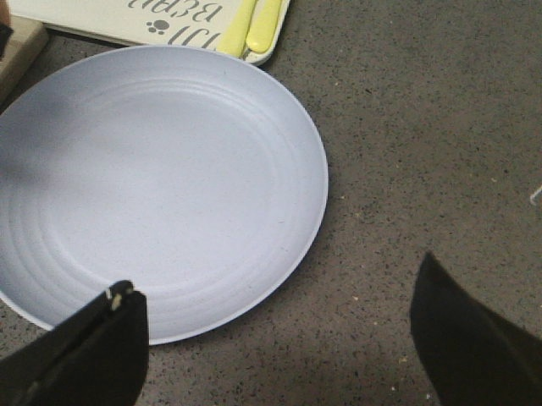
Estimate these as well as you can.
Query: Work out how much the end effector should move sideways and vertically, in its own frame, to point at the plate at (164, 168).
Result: Move 8.1 centimetres to the left and 2.0 centimetres down.
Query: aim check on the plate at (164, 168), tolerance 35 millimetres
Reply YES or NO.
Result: NO
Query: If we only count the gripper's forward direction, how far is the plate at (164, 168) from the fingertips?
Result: 19.6 centimetres or so.
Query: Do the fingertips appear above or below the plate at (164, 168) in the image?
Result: In the image, the fingertips are below the plate at (164, 168).
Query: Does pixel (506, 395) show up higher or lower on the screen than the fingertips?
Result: Pixel (506, 395) is lower in the image.
